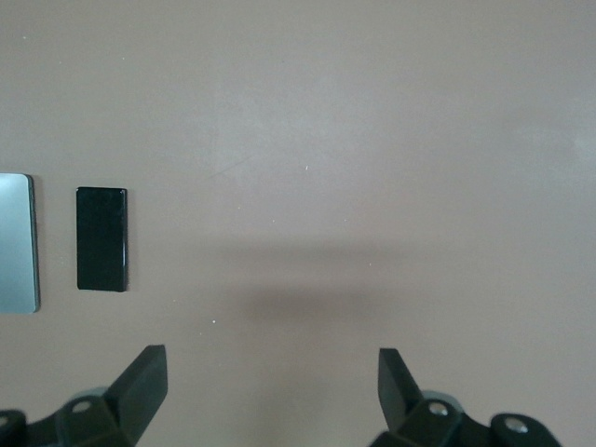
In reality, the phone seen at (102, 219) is 76 millimetres wide.
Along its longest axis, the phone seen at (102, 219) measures 153 millimetres.
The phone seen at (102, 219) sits 533 millimetres from the camera.
